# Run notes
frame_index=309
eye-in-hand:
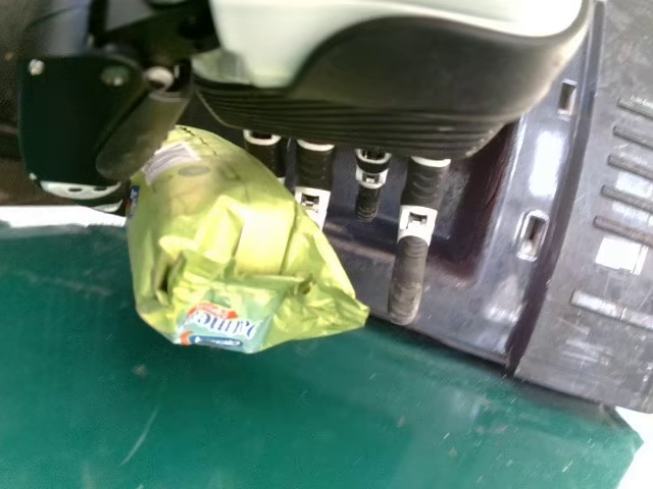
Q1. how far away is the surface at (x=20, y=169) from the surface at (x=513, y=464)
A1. The direct distance between the surface at (x=513, y=464) and the surface at (x=20, y=169) works out to 31.8 centimetres.

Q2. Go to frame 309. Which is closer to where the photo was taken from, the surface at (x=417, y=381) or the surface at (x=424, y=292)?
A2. Looking at the surface at (x=417, y=381) and the surface at (x=424, y=292), what sits nearer the lens is the surface at (x=417, y=381).

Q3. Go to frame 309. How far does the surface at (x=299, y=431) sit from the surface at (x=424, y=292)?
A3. distance from the surface at (x=424, y=292) to the surface at (x=299, y=431) is roughly 13.9 centimetres

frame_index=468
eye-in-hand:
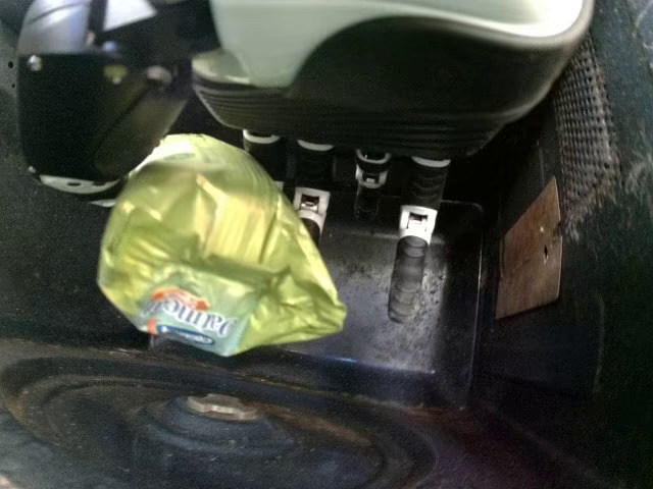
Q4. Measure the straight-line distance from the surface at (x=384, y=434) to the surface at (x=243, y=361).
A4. In the real scene, the surface at (x=384, y=434) and the surface at (x=243, y=361) are separated by 17.2 centimetres, point to point.

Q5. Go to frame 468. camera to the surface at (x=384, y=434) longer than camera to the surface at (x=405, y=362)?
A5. nope

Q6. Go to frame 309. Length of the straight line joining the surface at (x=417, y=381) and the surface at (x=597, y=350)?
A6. Between the surface at (x=417, y=381) and the surface at (x=597, y=350), the distance is 10.1 centimetres.

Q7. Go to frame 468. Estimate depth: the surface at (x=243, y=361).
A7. The range from the camera to the surface at (x=243, y=361) is 32.4 centimetres.

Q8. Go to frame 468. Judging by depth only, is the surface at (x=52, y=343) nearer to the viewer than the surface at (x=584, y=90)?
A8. nope

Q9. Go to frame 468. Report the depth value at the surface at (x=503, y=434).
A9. Seen from the camera, the surface at (x=503, y=434) lies at a depth of 16.4 centimetres.

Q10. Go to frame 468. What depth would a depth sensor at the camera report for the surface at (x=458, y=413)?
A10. The camera is separated from the surface at (x=458, y=413) by 25.2 centimetres.

